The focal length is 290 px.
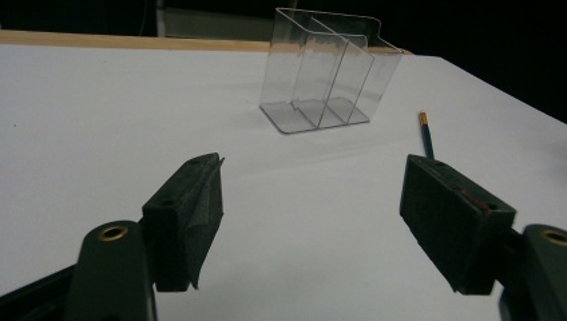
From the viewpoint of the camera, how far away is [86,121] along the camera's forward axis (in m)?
0.238

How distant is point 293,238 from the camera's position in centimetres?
19.4

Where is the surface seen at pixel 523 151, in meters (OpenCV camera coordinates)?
(0.321, -0.012, 0.385)

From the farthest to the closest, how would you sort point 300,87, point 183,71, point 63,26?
point 63,26, point 183,71, point 300,87

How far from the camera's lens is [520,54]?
0.745 metres

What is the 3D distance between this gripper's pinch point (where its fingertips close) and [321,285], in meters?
0.090

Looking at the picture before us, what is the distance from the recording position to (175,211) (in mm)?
66

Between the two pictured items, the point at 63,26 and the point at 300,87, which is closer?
the point at 300,87

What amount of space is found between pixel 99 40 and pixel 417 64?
56.9 cm

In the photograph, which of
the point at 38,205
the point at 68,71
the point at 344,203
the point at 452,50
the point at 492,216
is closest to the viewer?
the point at 492,216

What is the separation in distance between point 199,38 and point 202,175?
1816 mm

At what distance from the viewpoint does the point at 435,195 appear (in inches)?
3.28

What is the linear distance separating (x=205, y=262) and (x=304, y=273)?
5.9cm

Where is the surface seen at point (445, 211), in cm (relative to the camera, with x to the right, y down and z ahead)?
(4.4, 1.4, 7.9)

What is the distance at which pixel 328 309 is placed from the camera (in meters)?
0.162

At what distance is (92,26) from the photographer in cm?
130.2

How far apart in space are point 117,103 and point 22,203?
0.127m

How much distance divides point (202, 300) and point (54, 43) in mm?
403

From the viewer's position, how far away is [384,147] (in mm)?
314

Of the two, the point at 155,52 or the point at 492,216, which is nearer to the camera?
the point at 492,216

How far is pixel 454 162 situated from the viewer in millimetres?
324

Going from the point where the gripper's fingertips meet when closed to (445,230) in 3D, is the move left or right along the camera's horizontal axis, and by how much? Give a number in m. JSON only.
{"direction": "right", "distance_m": 0.035}

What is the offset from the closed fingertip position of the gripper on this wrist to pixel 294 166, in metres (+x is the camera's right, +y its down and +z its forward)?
(0.000, -0.002, 0.141)

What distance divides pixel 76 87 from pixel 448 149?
15.90 inches

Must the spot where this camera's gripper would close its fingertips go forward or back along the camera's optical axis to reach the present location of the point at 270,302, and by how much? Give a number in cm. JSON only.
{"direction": "forward", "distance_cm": 4.4}

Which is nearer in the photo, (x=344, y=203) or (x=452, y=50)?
(x=344, y=203)

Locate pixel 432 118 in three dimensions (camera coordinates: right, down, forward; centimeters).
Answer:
(20.8, -5.9, 40.4)
